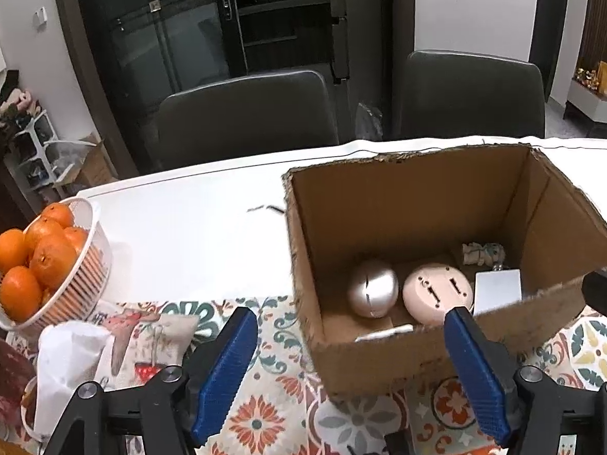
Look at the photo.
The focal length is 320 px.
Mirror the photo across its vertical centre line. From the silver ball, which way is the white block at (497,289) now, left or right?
left
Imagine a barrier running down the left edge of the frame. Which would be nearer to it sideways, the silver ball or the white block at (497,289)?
the silver ball
